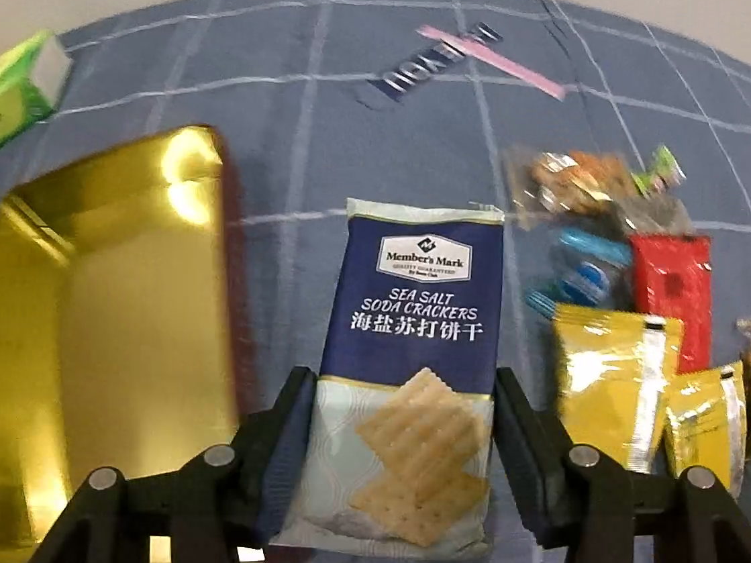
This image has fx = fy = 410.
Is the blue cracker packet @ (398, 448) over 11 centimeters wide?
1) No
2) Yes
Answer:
1
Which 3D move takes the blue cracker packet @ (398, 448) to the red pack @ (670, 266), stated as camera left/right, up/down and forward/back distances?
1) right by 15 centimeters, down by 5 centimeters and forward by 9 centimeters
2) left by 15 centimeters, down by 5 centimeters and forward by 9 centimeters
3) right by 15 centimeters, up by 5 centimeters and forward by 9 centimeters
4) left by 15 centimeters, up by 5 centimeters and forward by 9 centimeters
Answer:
3
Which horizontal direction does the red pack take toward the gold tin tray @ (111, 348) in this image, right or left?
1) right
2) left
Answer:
2
